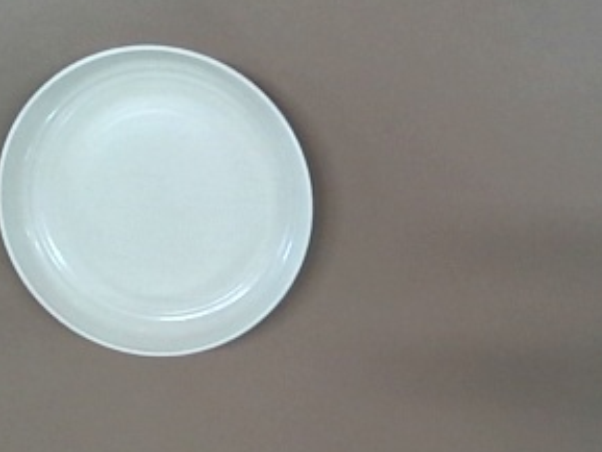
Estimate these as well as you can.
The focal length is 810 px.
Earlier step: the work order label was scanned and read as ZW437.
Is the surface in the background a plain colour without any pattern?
Yes, it is a plain brownish-grey.

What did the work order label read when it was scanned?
ZW437

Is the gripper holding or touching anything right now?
No gripper is visible in the photo, and nothing is seen being held or touched.

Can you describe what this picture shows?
A pale, round plate with a raised rim sits empty on a plain brownish-grey surface.

Would the spot at pixel (65, 309) be more than 100 centimetres from the camera in this shot? Yes or no?
No.

Depth estimate for the beige plate at (153, 198), please.
Around 52.8 centimetres.

